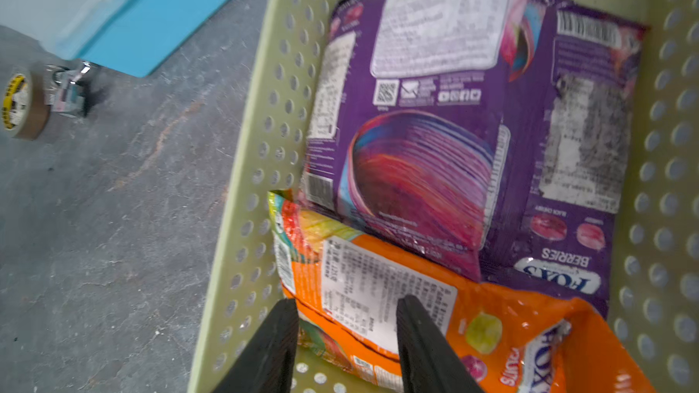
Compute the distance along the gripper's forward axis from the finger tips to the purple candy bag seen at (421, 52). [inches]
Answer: 2.6 in
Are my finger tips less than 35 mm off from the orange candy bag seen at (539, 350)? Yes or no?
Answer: No
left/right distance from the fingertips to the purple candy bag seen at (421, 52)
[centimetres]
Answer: 3.3 cm to the right
